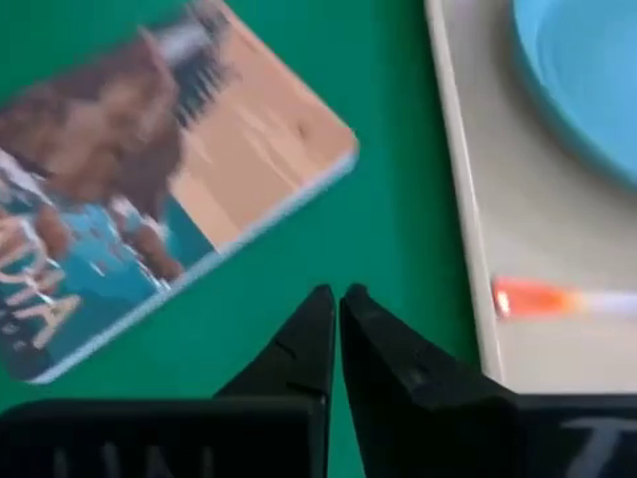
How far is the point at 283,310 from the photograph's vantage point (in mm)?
241

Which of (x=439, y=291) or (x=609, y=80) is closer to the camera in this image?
(x=439, y=291)

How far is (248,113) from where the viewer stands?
0.875 ft

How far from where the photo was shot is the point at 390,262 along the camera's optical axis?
26.1 cm

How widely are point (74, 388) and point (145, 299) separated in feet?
0.182

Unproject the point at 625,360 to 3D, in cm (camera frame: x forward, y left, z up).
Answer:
(26.6, -18.5, -7.3)

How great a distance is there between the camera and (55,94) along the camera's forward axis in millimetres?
254

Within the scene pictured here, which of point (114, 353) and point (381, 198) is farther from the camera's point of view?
point (381, 198)

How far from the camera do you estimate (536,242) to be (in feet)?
0.921

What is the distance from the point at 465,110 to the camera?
0.303 meters

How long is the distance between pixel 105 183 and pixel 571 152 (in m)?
0.305

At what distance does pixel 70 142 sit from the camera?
24.5 cm

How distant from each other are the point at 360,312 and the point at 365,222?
17.9cm

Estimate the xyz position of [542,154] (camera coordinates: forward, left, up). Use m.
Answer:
(0.302, -0.153, 0.058)

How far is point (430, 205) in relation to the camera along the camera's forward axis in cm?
27.7

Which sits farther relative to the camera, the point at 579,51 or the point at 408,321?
the point at 579,51

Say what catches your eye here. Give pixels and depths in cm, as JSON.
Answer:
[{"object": "plate", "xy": [632, 93], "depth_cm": 33.0}, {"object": "fork handle", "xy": [584, 304], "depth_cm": 27.3}]

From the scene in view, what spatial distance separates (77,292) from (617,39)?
0.425 m
